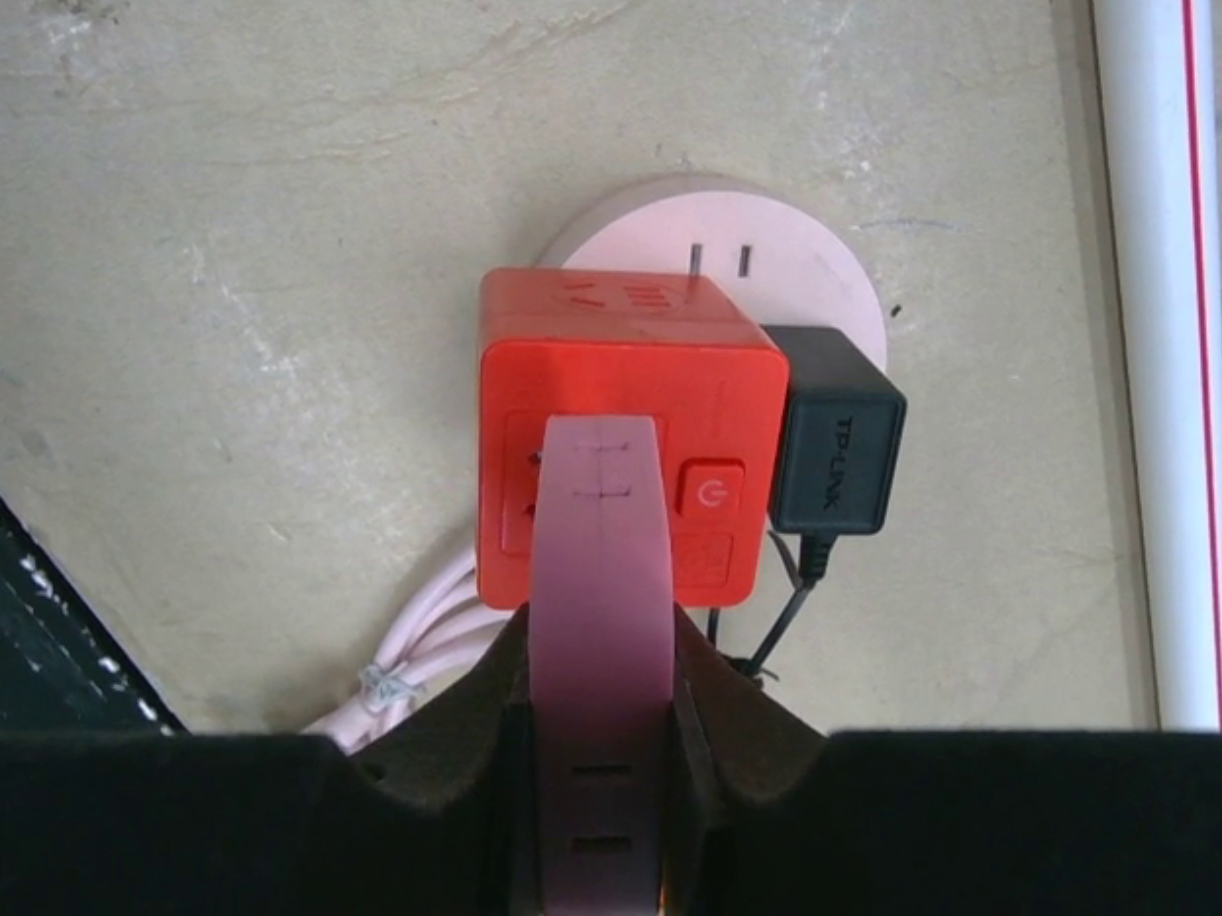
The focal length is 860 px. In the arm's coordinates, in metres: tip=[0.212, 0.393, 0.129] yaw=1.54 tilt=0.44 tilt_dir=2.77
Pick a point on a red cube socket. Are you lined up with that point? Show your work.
Red cube socket: pixel (607, 342)
Spot straight below the gripper: (544, 397)
Offset right in the picture ≈ 0.005 m
Offset up in the picture ≈ 0.040 m
Picture right, in the arm's axes = (cos(yaw), sin(yaw)) = (cos(1.54), sin(1.54)) = (0.031, 1.000)
Picture up, in the arm's axes = (-sin(yaw), cos(yaw)) = (-1.000, 0.031)
Move = offset right · picture right + offset up · picture up = 0.005 · (0.031, 1.000) + 0.040 · (-1.000, 0.031) = (-0.040, 0.006) m
Goal = tip + move = (0.212, 0.393) + (-0.040, 0.006) = (0.172, 0.399) m
Length of the move = √((-0.040)² + 0.006²) = 0.040 m
Lined up (within 0.02 m)? 0.040 ≥ 0.02, so no
